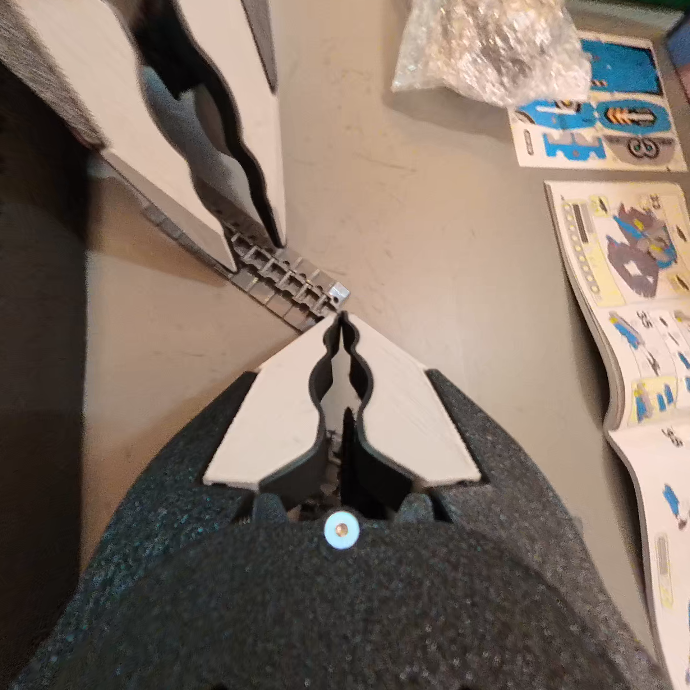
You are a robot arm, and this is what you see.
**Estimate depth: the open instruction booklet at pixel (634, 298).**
8in

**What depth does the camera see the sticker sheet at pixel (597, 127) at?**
9in

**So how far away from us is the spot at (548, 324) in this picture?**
8in

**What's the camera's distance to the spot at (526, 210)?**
8in

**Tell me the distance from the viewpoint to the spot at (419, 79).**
7in

